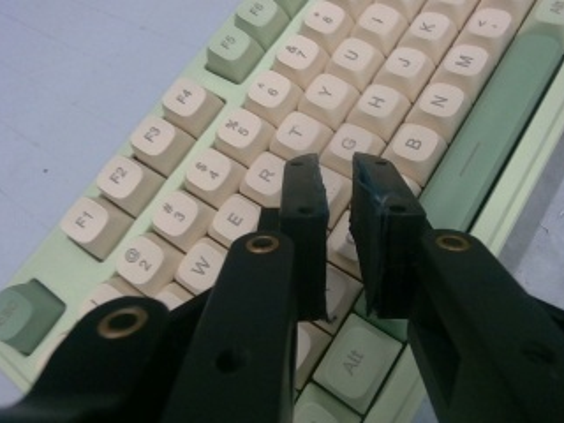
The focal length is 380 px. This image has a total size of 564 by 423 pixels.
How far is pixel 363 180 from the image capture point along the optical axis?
0.312ft

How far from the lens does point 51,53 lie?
0.250 meters

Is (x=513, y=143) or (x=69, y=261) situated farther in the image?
(x=69, y=261)

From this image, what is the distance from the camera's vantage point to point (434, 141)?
121 millimetres

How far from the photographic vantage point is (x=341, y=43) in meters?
0.149

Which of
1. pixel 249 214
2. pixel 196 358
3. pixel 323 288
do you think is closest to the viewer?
pixel 196 358

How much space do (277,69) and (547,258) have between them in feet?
0.393

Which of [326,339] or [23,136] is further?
[23,136]

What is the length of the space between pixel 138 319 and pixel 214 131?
98mm

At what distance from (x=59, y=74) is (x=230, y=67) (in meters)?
0.144

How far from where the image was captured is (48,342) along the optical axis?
0.439 feet

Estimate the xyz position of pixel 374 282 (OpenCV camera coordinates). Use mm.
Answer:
(21, 16, 85)

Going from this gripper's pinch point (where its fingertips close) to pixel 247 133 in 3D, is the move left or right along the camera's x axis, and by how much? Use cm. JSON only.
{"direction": "left", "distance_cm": 2.6}

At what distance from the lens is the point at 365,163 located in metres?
0.100

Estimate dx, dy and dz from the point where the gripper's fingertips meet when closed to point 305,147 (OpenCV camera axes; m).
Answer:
(-0.006, -0.018, 0.027)

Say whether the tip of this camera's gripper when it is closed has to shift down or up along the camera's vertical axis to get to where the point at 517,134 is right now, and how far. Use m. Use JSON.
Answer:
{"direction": "up", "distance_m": 0.021}

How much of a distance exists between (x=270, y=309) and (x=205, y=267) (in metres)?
0.069

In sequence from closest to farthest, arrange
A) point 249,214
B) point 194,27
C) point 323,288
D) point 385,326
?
point 323,288
point 385,326
point 249,214
point 194,27

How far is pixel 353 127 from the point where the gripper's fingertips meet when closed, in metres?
0.036

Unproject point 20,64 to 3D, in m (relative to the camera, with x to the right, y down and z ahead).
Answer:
(-0.163, -0.092, 0.254)

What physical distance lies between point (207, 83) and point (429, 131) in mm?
91

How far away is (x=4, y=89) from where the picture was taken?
0.249 metres

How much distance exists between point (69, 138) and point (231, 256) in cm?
18.1

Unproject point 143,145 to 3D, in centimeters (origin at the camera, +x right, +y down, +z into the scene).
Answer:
(-5.0, -2.4, 14.4)

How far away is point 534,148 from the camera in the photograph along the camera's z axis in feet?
0.393

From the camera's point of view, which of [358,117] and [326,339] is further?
[358,117]

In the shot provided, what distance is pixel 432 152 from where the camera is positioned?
121 mm
